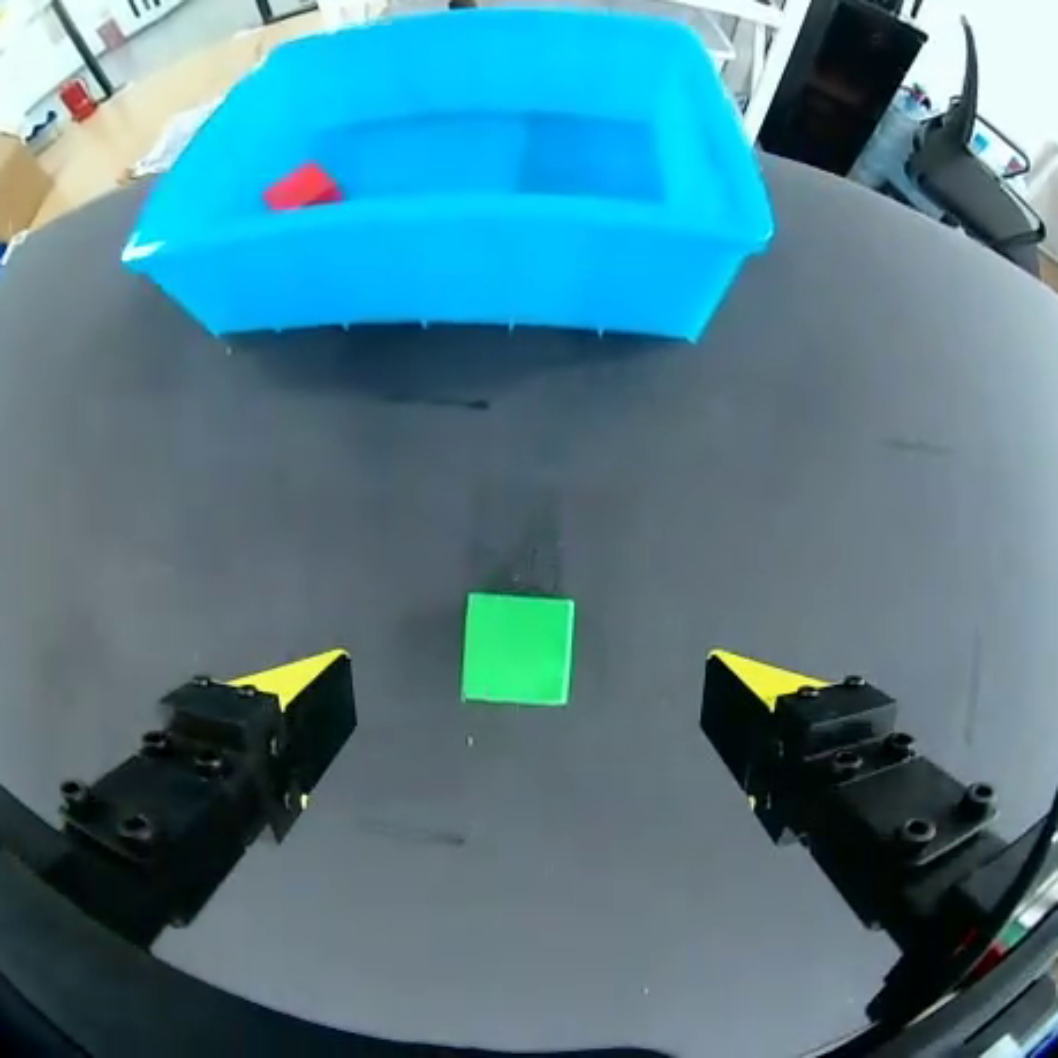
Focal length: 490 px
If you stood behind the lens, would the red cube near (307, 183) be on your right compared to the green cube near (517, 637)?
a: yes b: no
b
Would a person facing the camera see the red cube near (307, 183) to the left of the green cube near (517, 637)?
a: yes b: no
b
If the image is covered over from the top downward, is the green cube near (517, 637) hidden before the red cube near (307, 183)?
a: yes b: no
b
